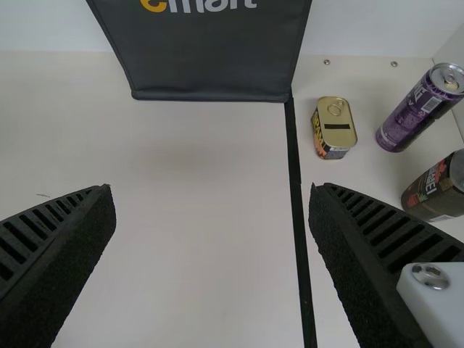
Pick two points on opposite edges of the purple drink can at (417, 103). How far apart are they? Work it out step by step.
Actual span ≈ 5.3 cm
Endpoints: (409, 93), (433, 121)
Span in pixels = √((433 - 409)² + (121 - 93)²) = 37 px
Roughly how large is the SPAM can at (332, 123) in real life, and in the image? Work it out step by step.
Actual span ≈ 10.9 cm
Endpoints: (329, 96), (338, 159)
Span in pixels = √((338 - 329)² + (159 - 96)²) = 64 px
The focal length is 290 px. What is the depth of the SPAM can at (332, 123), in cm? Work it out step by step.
Distance from the camera = focal length × actual span / span in pixels = 290 × 10.9 / 64 = 49.4 cm
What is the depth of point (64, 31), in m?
0.55
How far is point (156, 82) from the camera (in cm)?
50.7
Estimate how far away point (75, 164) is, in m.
0.48
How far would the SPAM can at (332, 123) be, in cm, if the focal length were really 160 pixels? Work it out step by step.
Distance from the camera = focal length × actual span / span in pixels = 160 × 10.9 / 64 = 27.2 cm
